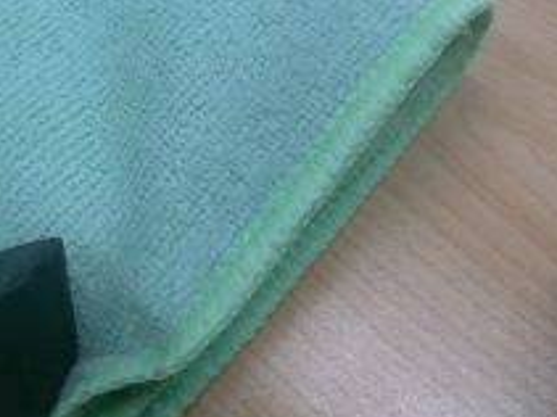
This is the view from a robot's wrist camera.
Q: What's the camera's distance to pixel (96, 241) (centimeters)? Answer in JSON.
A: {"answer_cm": 8.6}
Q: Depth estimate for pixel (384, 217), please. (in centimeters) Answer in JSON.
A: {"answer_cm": 10.9}
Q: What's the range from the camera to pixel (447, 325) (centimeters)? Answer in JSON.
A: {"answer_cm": 9.8}
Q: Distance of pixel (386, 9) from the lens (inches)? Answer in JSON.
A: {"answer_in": 3.5}
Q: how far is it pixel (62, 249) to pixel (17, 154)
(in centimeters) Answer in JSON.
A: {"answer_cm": 2.1}
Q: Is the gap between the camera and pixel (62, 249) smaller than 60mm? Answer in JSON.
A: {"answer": false}
